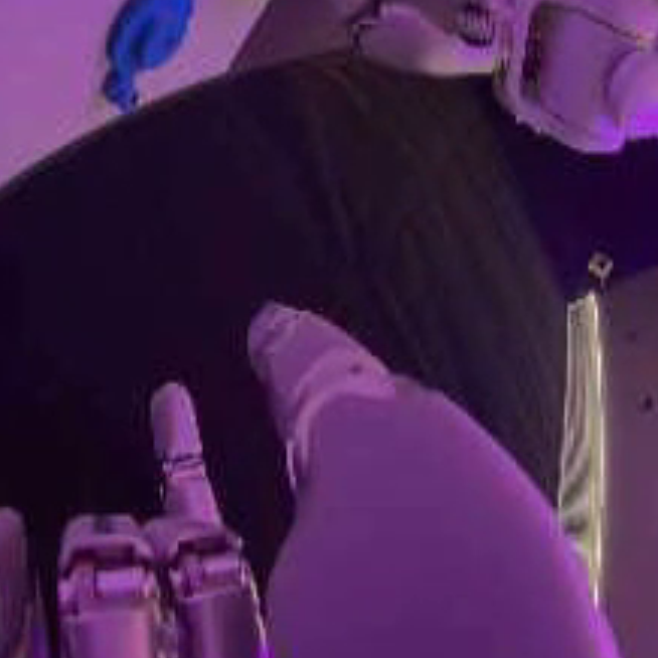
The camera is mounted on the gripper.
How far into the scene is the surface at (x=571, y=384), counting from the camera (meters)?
2.290 meters.

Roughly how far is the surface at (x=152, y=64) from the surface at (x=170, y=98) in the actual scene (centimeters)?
11.4 centimeters.

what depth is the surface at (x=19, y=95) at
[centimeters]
17.6 centimeters.

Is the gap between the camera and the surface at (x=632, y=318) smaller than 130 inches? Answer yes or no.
Yes.

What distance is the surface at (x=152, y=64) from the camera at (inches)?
9.2 inches.

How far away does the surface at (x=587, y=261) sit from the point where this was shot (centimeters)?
248.2 centimeters.

